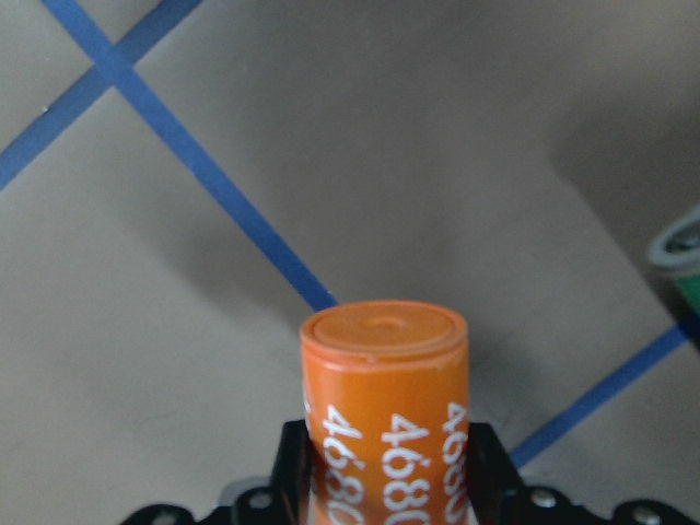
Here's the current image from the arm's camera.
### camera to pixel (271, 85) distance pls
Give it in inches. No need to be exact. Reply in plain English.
Around 8 inches.

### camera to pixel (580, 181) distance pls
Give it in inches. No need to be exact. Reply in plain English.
Around 8 inches.

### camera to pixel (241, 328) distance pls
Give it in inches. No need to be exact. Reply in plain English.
Around 8 inches.

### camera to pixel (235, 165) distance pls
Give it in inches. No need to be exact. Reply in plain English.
Around 8 inches.

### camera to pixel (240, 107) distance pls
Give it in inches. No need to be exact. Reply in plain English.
Around 8 inches.

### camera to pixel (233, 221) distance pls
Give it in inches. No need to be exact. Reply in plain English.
Around 8 inches.

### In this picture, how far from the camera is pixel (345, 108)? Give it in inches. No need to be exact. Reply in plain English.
8 inches, roughly.

